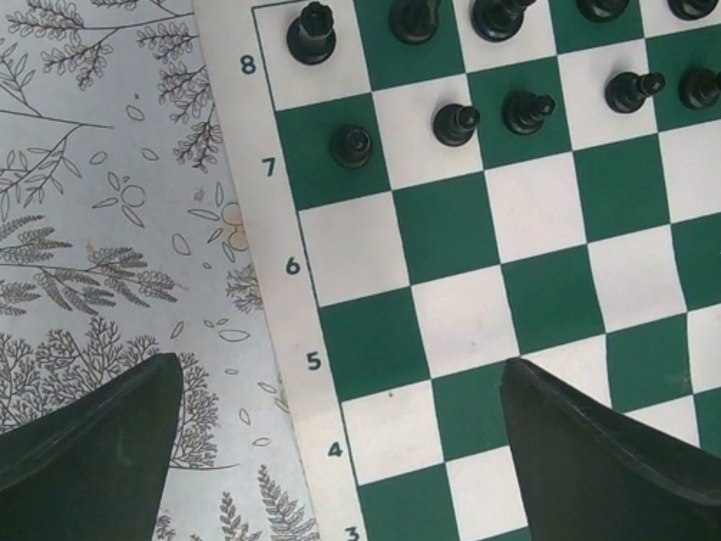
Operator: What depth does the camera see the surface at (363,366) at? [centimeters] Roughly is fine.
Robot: 24 cm
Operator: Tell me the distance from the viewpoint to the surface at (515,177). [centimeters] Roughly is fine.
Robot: 24 cm
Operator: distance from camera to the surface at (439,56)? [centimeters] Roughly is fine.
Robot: 23 cm
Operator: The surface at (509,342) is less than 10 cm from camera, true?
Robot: no
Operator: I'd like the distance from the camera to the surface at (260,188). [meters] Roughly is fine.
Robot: 0.23 m
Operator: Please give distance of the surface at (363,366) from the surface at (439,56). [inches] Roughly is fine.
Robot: 5 in
